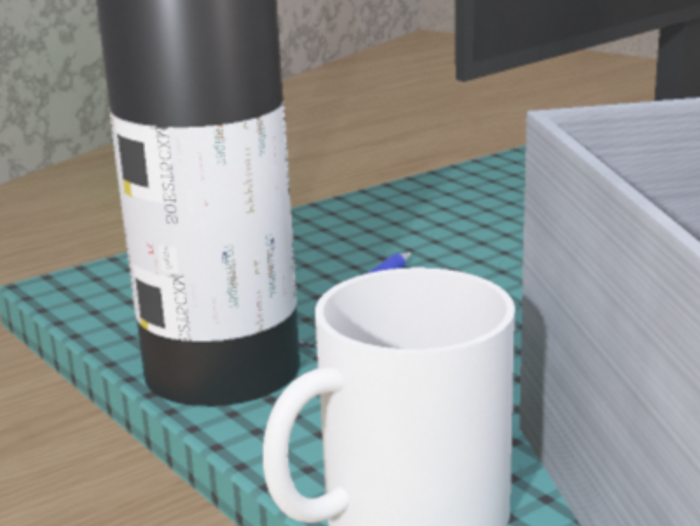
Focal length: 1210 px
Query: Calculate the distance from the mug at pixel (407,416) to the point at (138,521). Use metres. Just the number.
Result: 1.345
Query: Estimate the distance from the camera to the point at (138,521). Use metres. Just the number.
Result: 1.761
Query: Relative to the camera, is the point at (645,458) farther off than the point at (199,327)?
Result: No.
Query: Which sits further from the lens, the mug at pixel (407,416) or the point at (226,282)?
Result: point at (226,282)
